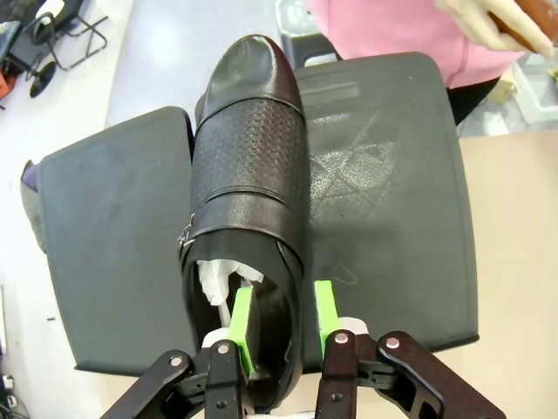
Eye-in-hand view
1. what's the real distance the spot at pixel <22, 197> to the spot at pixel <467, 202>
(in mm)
933
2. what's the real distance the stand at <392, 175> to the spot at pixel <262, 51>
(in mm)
136
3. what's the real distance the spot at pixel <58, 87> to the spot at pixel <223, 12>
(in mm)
1375
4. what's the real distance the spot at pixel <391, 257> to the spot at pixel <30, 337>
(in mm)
2218
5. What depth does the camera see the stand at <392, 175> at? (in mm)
234
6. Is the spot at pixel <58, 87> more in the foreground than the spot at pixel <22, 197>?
No
